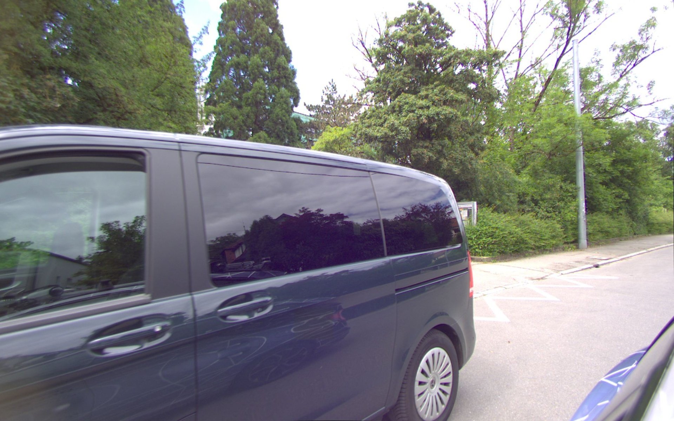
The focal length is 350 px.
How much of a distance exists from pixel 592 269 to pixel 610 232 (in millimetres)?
11380

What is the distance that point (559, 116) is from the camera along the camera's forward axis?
1524cm

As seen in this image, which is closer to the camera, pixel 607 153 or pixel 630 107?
pixel 630 107

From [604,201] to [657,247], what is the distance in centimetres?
310

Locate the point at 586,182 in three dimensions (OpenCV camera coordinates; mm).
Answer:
(11161, -1019, 15324)

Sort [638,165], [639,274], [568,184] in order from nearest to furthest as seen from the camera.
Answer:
[639,274]
[568,184]
[638,165]

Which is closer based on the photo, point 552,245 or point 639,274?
point 639,274

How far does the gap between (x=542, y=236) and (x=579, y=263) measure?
270cm

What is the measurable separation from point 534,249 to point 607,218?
838cm

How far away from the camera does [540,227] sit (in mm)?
12885

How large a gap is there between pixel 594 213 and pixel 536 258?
904cm

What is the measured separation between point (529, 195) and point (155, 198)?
1641 centimetres

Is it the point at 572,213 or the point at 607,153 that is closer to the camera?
the point at 572,213

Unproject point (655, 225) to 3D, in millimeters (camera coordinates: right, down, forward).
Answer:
(21950, 1260, 23694)

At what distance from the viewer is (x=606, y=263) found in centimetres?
1118

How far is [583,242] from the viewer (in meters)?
15.4

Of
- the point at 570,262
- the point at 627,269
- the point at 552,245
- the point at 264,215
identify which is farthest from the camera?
the point at 552,245

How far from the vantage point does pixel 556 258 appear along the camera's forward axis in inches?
452

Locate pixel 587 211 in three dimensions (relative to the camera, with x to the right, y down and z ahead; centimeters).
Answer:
(1325, 24, 1808)

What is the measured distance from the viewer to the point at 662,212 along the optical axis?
24052mm

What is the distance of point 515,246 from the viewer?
12.0 metres

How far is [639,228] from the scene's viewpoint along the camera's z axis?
21525 mm

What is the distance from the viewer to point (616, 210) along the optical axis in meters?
20.2
